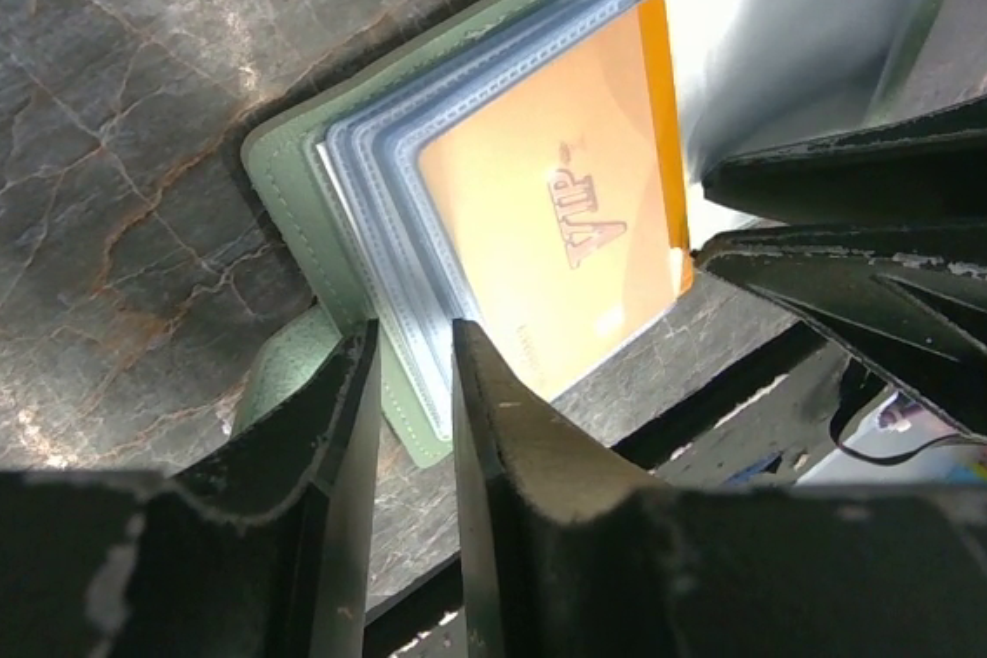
The orange-tan credit card: left or right of the hand?
Right
In gripper-forward terms, how far away is the orange-tan credit card from the tips?
Approx. 1.9 centimetres
